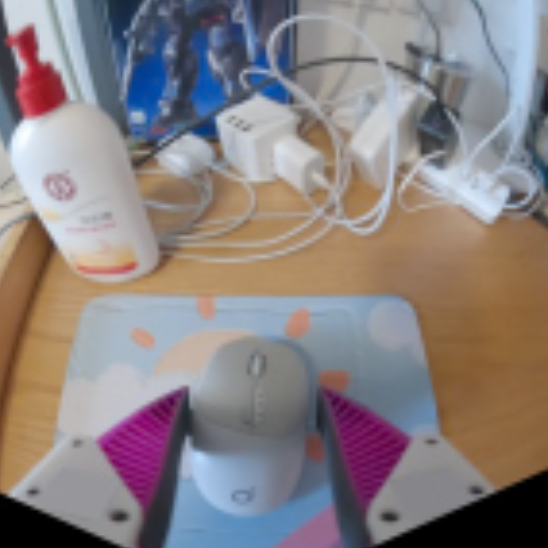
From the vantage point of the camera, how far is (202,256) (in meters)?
0.330

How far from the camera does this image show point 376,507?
71 millimetres

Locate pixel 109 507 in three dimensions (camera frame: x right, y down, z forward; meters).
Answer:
(-0.041, 0.063, 0.065)

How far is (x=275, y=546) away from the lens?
0.182 metres

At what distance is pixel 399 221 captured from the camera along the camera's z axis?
1.195 ft

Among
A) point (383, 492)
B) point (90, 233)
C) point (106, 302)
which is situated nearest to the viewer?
point (383, 492)

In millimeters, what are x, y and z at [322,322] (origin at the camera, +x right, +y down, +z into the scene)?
(42, 42, 291)

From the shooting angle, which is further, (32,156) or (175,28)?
(175,28)

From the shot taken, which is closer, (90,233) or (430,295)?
(90,233)

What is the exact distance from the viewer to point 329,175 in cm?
40.3

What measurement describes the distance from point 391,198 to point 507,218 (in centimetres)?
19.0

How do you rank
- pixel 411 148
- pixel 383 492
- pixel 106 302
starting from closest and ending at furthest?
pixel 383 492 → pixel 106 302 → pixel 411 148

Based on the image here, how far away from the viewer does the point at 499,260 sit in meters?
0.341

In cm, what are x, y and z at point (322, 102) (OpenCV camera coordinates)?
(8.0, -26.7, 47.7)

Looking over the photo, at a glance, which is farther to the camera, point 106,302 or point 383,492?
point 106,302

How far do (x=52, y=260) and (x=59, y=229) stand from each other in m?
0.112

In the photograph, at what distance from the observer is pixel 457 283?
320mm

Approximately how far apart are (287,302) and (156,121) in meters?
0.311

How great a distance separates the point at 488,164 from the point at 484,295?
0.233 m

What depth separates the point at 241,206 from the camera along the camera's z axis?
0.371m

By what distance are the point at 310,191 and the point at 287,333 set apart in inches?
6.87

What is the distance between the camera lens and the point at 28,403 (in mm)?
234

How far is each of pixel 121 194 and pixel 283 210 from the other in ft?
0.606
